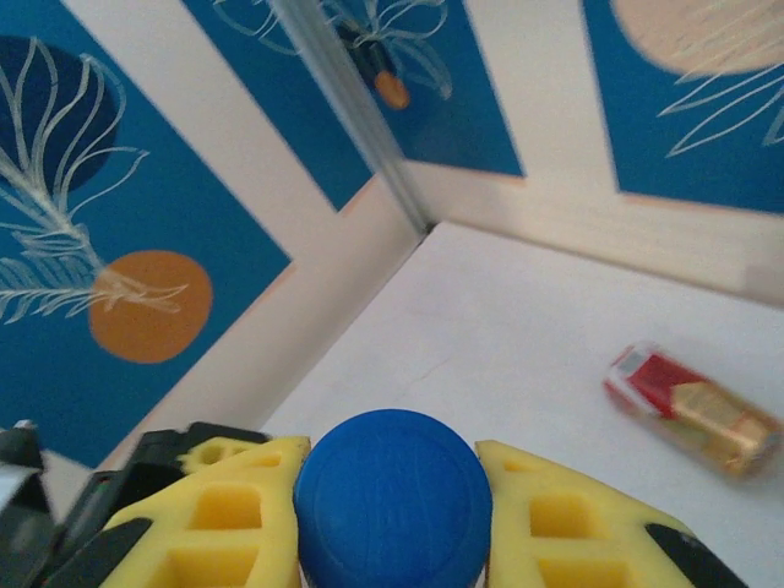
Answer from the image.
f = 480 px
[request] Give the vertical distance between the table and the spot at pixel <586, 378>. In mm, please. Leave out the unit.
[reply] 0
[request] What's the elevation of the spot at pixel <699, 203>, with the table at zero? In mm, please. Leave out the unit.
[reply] 129
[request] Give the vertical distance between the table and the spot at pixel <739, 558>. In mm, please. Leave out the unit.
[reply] 0
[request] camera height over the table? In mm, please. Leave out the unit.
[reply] 525
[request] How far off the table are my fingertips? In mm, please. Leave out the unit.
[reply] 443
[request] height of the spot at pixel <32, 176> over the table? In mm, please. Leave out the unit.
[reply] 443
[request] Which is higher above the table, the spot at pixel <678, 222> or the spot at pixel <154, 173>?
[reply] spot at pixel <154, 173>
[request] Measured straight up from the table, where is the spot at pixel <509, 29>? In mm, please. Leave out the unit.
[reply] 327
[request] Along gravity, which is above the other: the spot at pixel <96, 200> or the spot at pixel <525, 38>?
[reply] spot at pixel <96, 200>
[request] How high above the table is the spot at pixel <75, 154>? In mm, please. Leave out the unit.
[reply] 433
